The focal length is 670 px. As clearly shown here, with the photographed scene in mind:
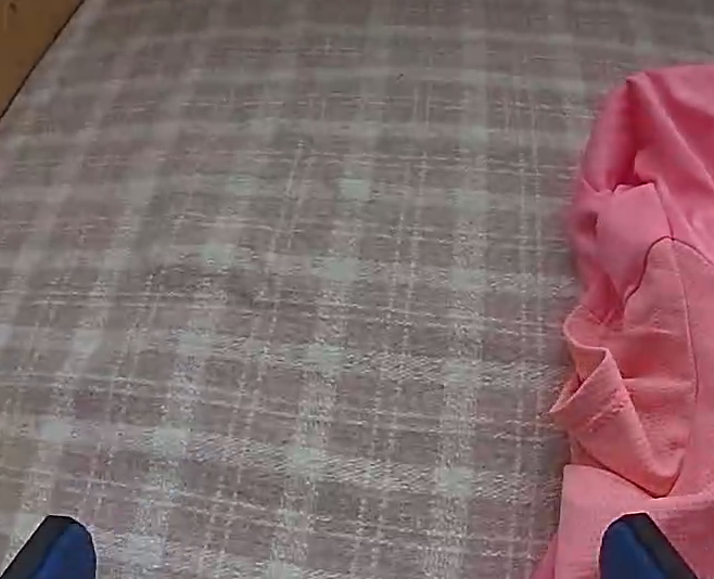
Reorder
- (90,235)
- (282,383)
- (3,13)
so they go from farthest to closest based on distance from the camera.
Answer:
(3,13) > (90,235) > (282,383)

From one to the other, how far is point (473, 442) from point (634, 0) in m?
0.286

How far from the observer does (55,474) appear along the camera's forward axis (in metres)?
0.211

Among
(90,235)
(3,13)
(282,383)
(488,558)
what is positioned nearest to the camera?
(488,558)

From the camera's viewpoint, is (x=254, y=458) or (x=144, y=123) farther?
(x=144, y=123)

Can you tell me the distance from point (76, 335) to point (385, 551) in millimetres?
145

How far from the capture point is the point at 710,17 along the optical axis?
1.075 feet

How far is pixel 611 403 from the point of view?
176 millimetres

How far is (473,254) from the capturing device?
24.7 cm

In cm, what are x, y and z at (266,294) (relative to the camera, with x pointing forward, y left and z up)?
(24.6, 3.4, -0.2)

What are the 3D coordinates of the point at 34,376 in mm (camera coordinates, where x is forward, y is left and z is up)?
(236, 125, -33)

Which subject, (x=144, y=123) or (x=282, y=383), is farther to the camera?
(x=144, y=123)

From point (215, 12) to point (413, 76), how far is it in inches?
5.37

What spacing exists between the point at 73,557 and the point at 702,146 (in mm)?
260

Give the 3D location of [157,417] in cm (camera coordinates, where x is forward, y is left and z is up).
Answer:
(22.1, 6.9, -4.4)

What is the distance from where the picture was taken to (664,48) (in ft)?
1.015

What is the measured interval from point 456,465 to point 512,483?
0.061ft

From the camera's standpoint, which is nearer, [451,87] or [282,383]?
[282,383]

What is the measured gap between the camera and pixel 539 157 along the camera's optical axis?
0.894 ft

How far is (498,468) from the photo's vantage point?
19.9 cm

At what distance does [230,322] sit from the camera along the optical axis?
9.47 inches

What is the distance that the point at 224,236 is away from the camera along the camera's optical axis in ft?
0.869

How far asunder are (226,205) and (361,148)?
0.064 m
